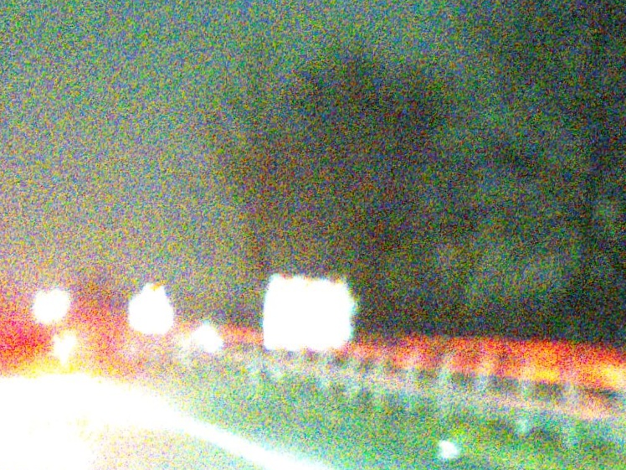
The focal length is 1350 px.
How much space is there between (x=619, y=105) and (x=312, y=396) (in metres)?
8.74

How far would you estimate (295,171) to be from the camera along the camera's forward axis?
28.3 m

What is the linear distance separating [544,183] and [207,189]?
7234mm

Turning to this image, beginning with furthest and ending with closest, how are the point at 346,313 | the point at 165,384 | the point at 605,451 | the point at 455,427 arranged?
the point at 165,384, the point at 346,313, the point at 455,427, the point at 605,451

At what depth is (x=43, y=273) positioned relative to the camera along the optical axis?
41.6m

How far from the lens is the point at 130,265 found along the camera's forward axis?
115ft

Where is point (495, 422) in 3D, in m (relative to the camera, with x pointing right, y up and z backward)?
(2.27, -2.23, -16.99)

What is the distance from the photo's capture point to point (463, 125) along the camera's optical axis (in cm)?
3142

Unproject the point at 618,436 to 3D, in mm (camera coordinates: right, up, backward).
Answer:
(3308, -2091, -14957)

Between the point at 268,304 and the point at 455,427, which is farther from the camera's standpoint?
the point at 268,304

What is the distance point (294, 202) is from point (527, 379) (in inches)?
446

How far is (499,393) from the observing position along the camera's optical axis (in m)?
17.8

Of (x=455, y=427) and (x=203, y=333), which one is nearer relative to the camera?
(x=455, y=427)

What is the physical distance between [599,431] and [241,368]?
14140 mm

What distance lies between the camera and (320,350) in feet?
92.7

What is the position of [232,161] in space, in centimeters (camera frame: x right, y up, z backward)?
(-167, 146, -2809)

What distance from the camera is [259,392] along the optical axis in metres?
27.9

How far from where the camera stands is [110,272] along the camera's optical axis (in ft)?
115

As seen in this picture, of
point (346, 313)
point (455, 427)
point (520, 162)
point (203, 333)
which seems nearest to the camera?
point (455, 427)

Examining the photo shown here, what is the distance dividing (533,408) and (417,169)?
12376 mm

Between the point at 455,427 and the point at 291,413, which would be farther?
the point at 291,413

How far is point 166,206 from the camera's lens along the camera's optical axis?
35.2 meters

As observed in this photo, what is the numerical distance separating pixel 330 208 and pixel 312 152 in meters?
1.15
